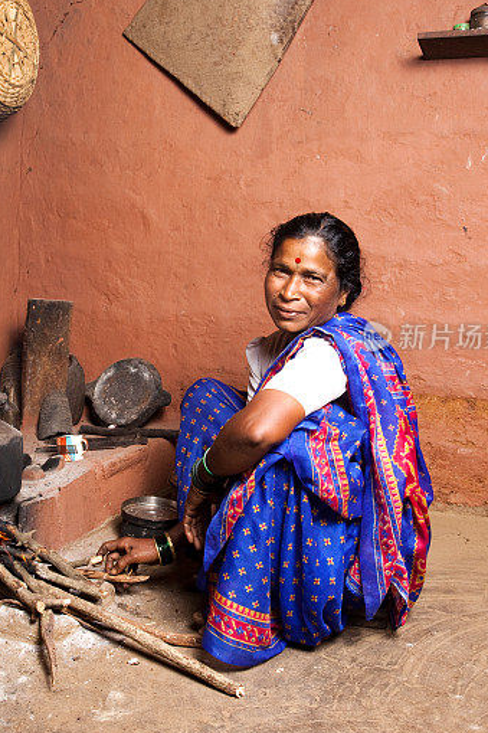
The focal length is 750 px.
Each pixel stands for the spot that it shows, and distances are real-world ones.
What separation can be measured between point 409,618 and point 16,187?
2863 millimetres

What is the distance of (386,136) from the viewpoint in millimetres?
3379

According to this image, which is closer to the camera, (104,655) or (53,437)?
(104,655)

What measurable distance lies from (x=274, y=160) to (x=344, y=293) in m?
1.40

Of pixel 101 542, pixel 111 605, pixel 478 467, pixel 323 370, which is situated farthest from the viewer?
pixel 478 467

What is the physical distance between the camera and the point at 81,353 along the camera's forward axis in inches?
155

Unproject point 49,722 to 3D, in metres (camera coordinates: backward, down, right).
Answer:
(-1.79, 0.84, -0.46)

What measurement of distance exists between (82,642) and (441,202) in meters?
2.34

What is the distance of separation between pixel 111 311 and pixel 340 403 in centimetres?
201

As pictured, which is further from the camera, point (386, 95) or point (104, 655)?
point (386, 95)

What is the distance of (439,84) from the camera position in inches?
129

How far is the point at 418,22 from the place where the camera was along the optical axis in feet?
10.7

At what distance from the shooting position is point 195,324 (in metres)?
3.73

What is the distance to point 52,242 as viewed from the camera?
12.9 feet

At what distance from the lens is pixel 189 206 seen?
369 centimetres

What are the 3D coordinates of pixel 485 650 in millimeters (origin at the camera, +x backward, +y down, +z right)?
(-2274, 828, 706)

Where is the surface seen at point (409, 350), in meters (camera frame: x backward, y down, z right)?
(-3.45, -0.07, 0.75)

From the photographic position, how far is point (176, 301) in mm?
3756

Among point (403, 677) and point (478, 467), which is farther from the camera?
point (478, 467)

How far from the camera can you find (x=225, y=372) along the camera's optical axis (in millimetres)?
3713

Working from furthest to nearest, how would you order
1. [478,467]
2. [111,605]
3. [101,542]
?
[478,467] → [101,542] → [111,605]

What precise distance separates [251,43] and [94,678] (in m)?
2.79

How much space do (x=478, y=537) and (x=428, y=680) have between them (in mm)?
1210
